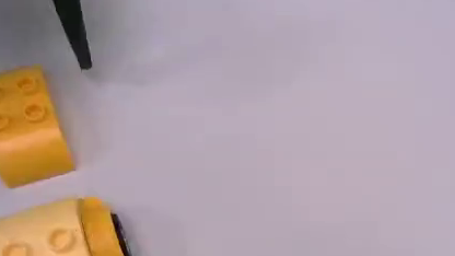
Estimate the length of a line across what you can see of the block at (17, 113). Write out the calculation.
Actual size ~ 5.5 cm
Endpoints: (6, 72), (36, 179)
Apparent size = sqrt((36 - 6)**2 + (179 - 72)**2) = 111 px
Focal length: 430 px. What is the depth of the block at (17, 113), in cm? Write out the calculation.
Distance = focal length * actual size / apparent size = 430 * 5.5 / 111 = 21.3 cm
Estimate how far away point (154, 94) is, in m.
0.246
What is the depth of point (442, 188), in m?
0.265
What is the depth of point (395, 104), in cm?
28.2
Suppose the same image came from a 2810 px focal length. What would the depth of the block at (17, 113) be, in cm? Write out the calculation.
Distance = focal length * actual size / apparent size = 2810 * 5.5 / 111 = 139.2 cm
